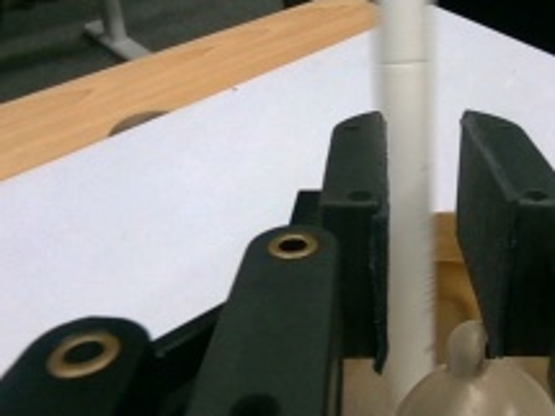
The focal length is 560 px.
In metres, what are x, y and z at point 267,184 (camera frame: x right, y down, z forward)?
(-0.004, -0.011, 0.279)

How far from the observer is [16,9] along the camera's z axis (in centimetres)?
201.5

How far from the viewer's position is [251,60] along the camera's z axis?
40.7cm

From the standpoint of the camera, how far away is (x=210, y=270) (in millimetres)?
240

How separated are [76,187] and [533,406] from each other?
24.8 centimetres

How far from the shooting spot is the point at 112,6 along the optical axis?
1676 millimetres

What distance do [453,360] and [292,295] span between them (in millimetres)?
31

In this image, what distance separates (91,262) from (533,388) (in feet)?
0.663

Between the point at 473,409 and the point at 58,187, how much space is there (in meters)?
0.247

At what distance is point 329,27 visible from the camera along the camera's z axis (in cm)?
44.8

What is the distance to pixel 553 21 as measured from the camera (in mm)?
831

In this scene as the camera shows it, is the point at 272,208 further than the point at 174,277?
Yes

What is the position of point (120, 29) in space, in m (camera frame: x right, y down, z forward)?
(-0.452, -0.524, 1.731)

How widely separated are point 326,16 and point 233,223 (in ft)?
0.883

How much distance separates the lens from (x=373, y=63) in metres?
0.372

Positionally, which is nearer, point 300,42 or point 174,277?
point 174,277

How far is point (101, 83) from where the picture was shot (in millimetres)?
386

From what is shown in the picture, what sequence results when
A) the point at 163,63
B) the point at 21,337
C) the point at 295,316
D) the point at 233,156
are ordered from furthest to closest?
the point at 163,63, the point at 233,156, the point at 21,337, the point at 295,316

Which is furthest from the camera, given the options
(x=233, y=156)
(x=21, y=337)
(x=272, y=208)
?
(x=233, y=156)

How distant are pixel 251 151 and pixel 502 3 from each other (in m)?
0.816

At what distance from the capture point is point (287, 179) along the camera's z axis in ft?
0.925

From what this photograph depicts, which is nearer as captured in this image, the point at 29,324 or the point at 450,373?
the point at 450,373

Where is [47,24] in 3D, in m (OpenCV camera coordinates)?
(-0.719, -0.587, 1.922)
